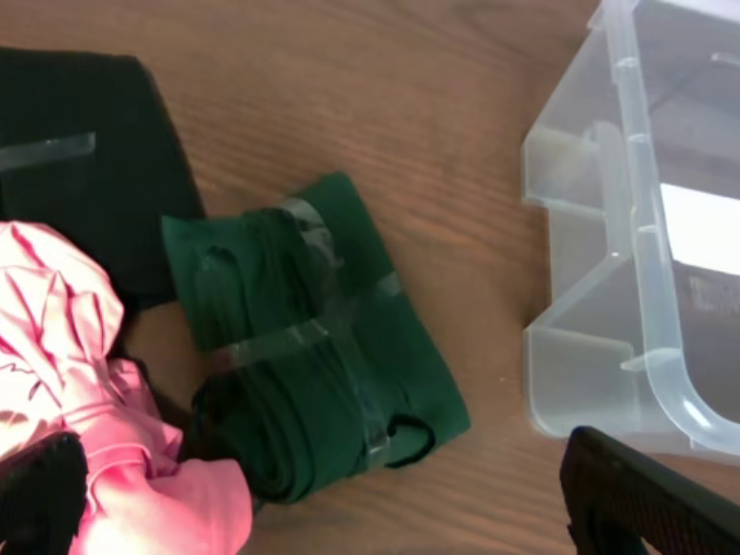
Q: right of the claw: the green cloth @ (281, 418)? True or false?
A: False
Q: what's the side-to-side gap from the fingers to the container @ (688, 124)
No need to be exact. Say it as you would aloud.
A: Right: two hundred eighty-four millimetres
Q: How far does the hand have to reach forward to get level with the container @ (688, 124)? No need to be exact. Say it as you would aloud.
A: Three hundred nineteen millimetres
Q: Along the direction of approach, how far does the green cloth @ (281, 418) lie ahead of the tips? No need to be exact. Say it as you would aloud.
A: One hundred sixteen millimetres
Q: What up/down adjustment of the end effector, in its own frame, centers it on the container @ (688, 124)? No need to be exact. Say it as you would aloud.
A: Up: twelve millimetres
